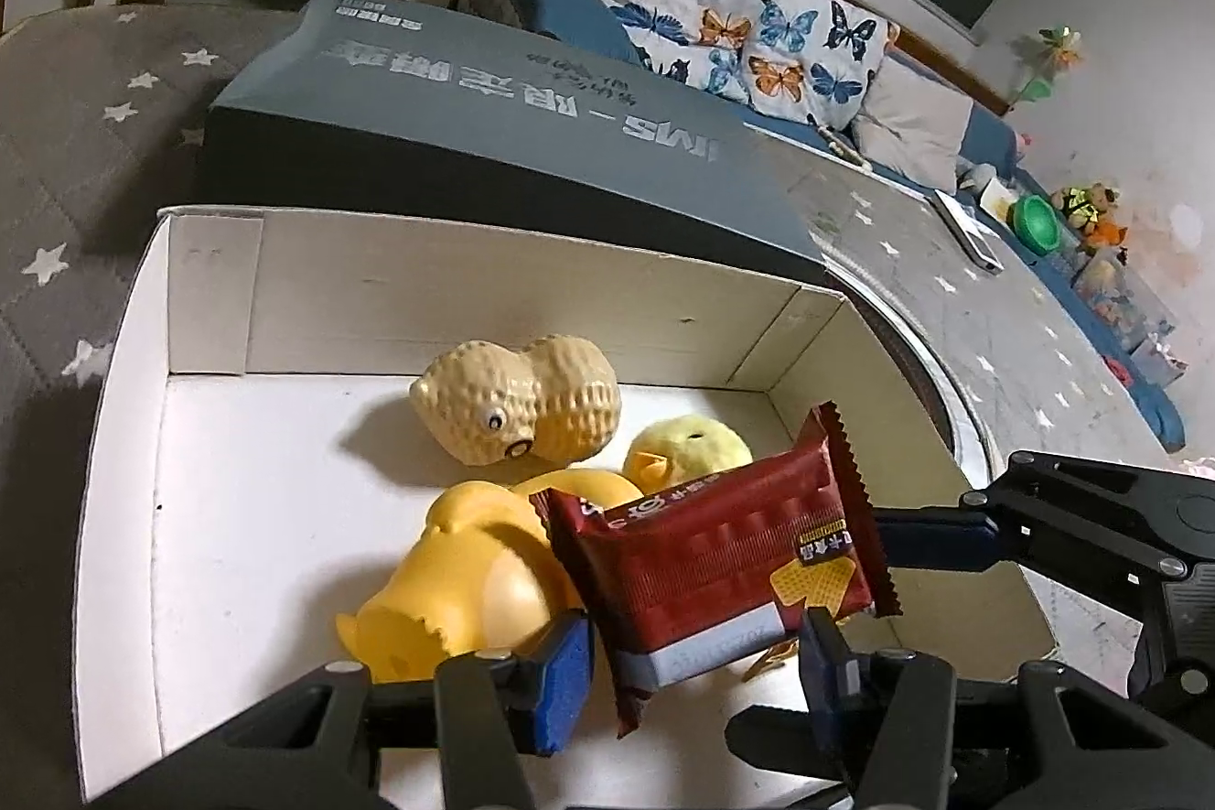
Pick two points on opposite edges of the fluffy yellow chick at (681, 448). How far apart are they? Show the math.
Physical size ≈ 3.8 cm
Endpoints: (624, 466), (734, 432)
Size in pixels = √((734 - 624)² + (466 - 432)²) = 115 px
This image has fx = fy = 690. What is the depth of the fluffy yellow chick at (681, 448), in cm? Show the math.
Depth = focal length × physical size / size in pixels = 690 × 3.8 / 115 = 22.8 cm
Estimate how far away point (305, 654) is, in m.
0.17
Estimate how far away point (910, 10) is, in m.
2.71
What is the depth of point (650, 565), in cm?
14.8
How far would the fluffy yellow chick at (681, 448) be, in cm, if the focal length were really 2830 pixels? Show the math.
Depth = focal length × physical size / size in pixels = 2830 × 3.8 / 115 = 93.5 cm
